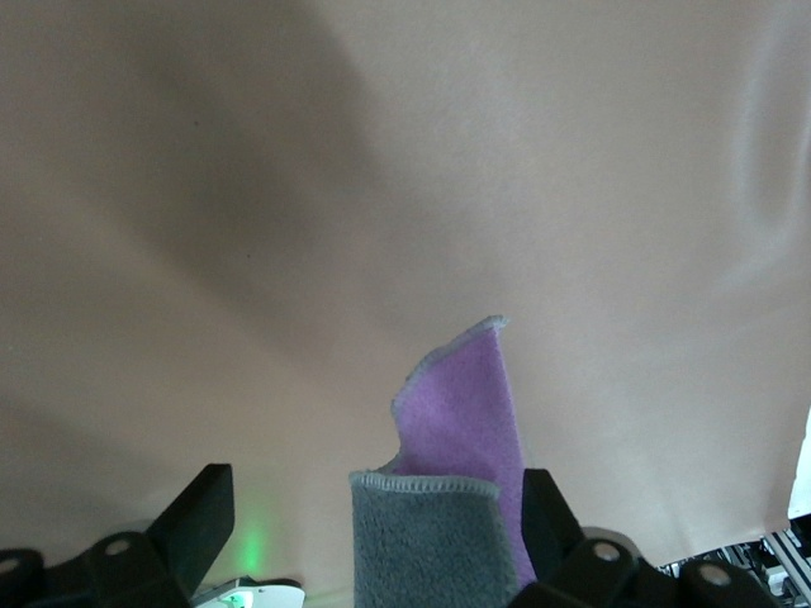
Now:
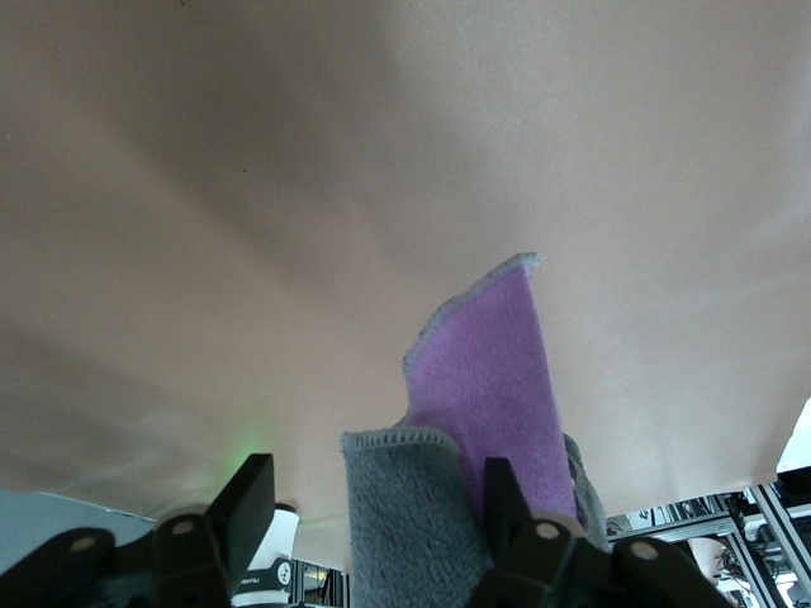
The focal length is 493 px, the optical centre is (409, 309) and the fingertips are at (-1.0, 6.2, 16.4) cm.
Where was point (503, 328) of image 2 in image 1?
[481, 379]
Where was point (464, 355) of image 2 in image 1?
[448, 400]
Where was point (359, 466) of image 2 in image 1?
[364, 501]
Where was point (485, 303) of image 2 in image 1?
[465, 355]
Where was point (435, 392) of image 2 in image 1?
[420, 432]
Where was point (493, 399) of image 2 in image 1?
[474, 441]
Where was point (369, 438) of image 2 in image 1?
[373, 477]
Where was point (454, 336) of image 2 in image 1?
[439, 382]
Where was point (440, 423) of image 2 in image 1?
[426, 462]
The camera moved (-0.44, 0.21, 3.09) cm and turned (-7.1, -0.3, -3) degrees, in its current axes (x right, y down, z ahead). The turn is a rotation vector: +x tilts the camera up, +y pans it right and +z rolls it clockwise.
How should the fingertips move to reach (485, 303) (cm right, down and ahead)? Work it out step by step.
Match in image 1: (465, 355)
Lens distortion: small, but the parallax is too slight for a reliable depth
Estimated depth ≈ 17.0 cm
Right of the camera = (x − centre x) × depth / focal length = (485 − 409) × 17.0 / 493 = 2.6 cm
Down from the camera = (y − centre y) × depth / focal length = (303 − 309) × 17.0 / 493 = -0.2 cm
Offset = (right, down, depth) − fingertips = (2.6, -0.2, 17.0) − (-1.0, 6.2, 16.4) = (3.6, -6.4, 0.6) cm
Is that point where the fingertips would close? no
